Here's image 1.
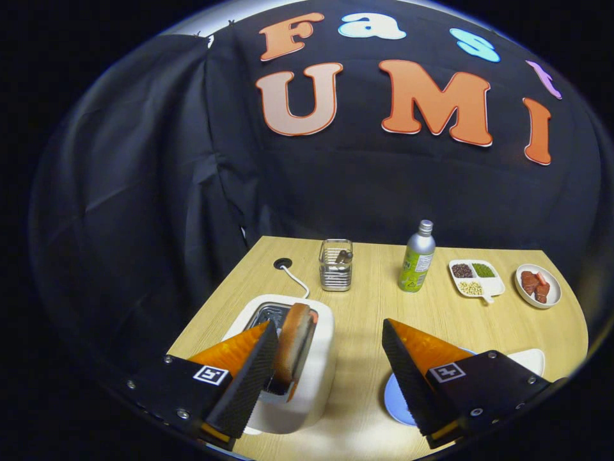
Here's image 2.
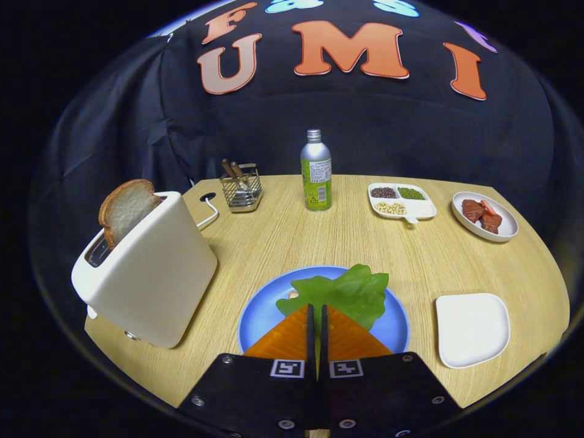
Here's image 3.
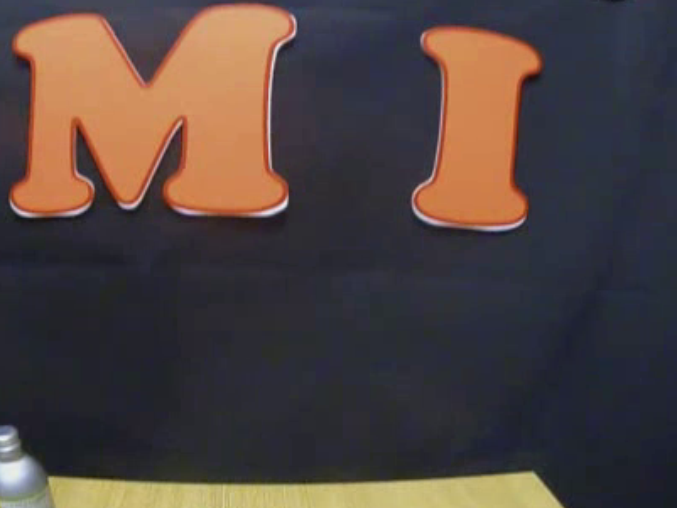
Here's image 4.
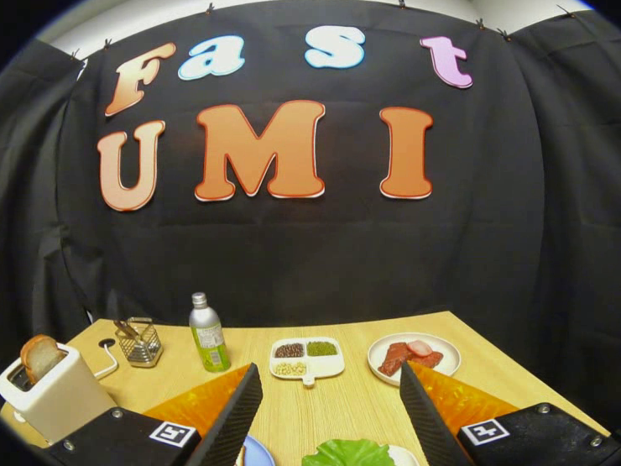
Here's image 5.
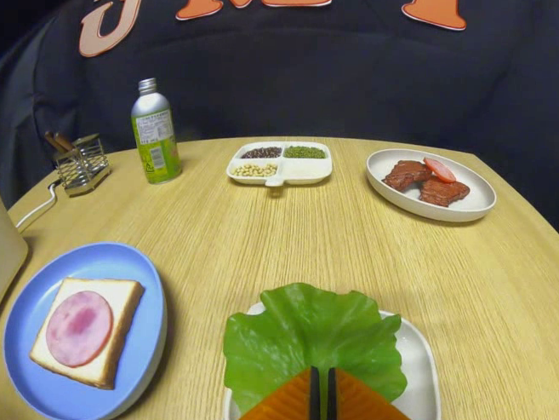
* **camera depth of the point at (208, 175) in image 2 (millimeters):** 930
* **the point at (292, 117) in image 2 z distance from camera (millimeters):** 603
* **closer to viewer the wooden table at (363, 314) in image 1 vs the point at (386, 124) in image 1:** wooden table at (363, 314) in image 1
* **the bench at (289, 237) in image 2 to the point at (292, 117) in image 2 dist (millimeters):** 493
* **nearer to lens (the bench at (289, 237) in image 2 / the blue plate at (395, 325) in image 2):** blue plate
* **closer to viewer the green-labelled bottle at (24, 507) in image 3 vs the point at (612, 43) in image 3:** green-labelled bottle at (24, 507) in image 3
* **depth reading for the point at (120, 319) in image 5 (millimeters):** 181
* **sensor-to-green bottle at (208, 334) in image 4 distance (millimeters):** 475
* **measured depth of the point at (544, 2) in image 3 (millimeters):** 664
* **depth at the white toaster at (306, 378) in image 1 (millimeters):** 150
